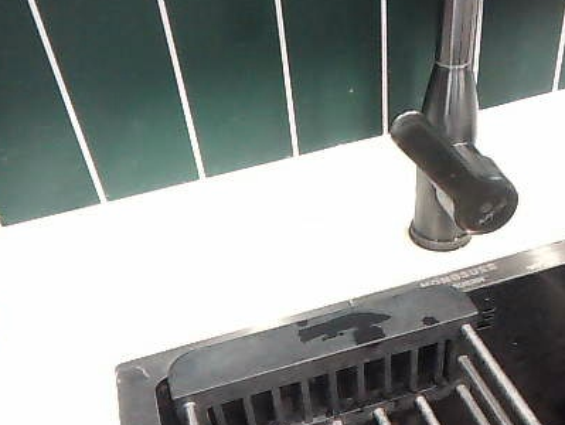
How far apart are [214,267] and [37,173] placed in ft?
0.481

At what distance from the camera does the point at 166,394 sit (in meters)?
0.412

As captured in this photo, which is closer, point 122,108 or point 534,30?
point 122,108

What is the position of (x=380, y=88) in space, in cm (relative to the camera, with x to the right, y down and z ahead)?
(7.6, -9.6, 51.1)

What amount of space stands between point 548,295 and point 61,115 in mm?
373

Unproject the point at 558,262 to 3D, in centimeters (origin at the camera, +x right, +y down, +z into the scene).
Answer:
(20.0, 3.6, 46.2)

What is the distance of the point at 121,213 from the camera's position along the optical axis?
0.496 metres

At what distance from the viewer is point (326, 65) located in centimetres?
48.8

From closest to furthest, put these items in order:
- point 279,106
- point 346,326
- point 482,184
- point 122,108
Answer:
point 482,184 → point 346,326 → point 122,108 → point 279,106

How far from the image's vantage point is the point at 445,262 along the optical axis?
484 millimetres

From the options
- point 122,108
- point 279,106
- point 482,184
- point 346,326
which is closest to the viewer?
point 482,184

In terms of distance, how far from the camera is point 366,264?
0.492m

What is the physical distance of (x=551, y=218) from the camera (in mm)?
515

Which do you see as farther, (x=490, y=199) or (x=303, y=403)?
(x=303, y=403)

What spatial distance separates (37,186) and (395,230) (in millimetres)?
276

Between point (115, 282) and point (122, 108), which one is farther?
point (115, 282)

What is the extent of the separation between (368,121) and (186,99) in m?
0.149

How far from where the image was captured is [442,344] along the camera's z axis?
43.7 centimetres

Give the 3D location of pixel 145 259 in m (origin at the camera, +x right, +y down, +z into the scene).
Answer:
(-0.111, 0.039, 0.521)

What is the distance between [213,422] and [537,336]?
0.258 meters

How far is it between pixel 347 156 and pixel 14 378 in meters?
0.298

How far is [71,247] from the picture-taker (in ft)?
1.630

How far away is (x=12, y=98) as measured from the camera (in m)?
0.438
